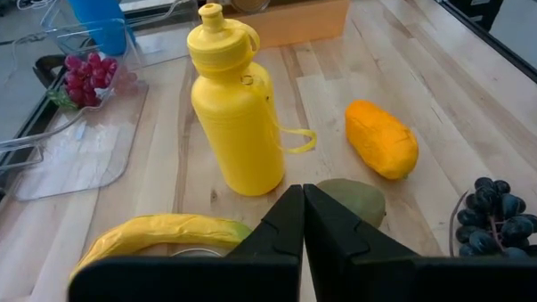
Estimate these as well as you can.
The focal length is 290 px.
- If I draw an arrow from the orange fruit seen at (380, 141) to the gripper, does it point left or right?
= left
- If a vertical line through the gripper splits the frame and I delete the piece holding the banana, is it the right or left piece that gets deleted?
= left
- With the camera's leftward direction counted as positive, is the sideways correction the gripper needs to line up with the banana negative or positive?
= positive
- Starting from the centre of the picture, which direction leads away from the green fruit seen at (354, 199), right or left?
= left
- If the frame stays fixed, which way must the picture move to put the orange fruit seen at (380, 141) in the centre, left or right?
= left
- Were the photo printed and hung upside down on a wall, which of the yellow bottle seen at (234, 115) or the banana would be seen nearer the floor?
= the yellow bottle
